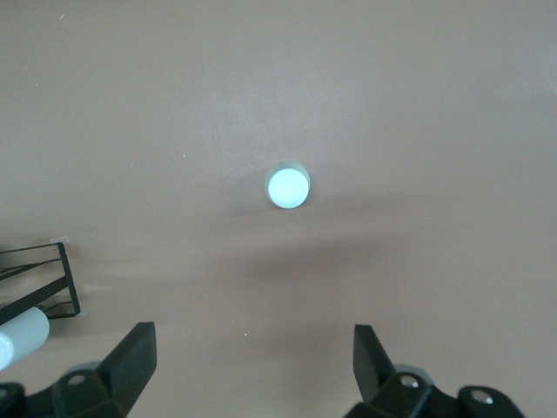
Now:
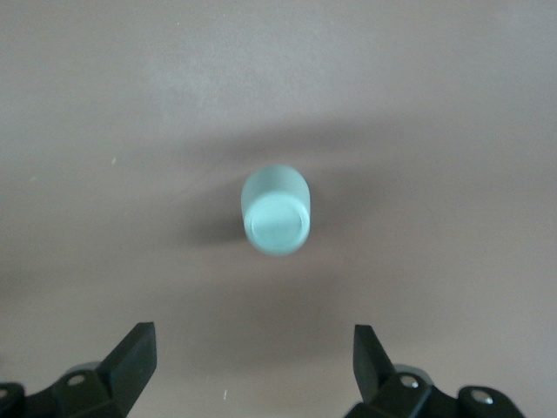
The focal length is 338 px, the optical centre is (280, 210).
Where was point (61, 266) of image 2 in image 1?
[140, 226]
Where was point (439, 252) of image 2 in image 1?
[400, 226]
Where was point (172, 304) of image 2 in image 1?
[212, 258]
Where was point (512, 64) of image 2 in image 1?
[438, 100]
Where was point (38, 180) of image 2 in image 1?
[134, 167]
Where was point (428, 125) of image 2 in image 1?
[387, 137]
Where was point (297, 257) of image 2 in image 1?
[300, 225]
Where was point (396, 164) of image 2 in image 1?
[367, 162]
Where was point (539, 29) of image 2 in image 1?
[452, 80]
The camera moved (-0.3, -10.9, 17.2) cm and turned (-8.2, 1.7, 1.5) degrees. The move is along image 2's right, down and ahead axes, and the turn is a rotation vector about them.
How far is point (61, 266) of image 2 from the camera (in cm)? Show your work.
In image 1: (140, 226)
Lens distortion: small
Corrected for the turn = (140, 226) rotated by (8.2, -1.7, -1.5) degrees = (128, 181)
Disparity in y = 181 - 266 = -85 px
Pixels from centre = 181 - 210 = -29 px
Depth = (focal length * move down - pixels from centre * move ahead) / disparity = (338 * (-10.9) - (-29) * 17.2) / (-85) = (-3684.2 - (-498.8)) / (-85) = -3185.4 / (-85) = 37.5 cm
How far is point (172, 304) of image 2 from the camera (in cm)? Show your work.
In image 1: (212, 258)
Lens distortion: small
Corrected for the turn = (212, 258) rotated by (8.2, -1.7, -1.5) degrees = (203, 211)
Disparity in y = 211 - 304 = -93 px
Pixels from centre = 211 - 210 = 1 px
Depth = (focal length * move down - pixels from centre * move ahead) / disparity = (338 * (-10.9) - 1 * 17.2) / (-93) = (-3684.2 - 17.2) / (-93) = -3701.4 / (-93) = 39.8 cm
